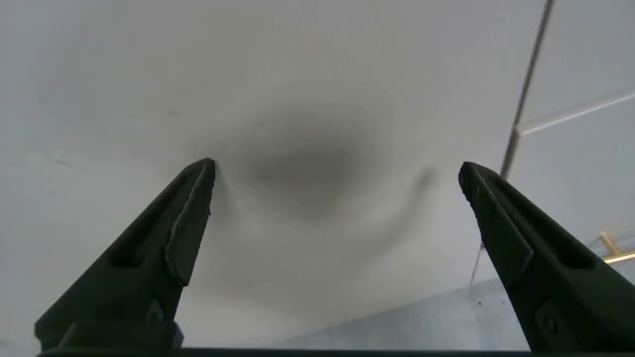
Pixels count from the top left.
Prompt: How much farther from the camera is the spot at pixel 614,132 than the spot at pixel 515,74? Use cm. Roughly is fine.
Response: 5 centimeters.

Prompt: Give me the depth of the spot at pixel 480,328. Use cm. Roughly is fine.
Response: 56 centimeters.

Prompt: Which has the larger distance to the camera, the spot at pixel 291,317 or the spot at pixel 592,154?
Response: The spot at pixel 291,317.

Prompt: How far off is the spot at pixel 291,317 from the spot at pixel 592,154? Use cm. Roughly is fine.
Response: 37 centimeters.

